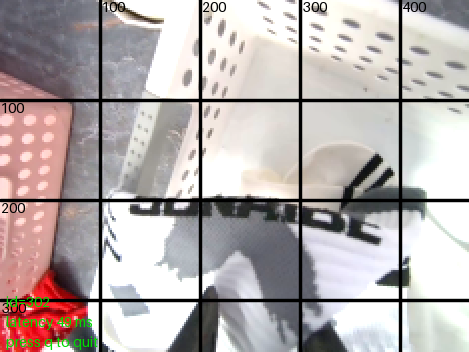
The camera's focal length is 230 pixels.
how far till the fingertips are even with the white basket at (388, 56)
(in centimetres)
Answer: It's 6.4 cm.
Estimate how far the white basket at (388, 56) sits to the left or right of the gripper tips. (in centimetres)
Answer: For the white basket at (388, 56): 6.5 cm right.
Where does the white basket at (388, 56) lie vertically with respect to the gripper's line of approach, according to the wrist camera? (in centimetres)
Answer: You need 8.3 cm up.
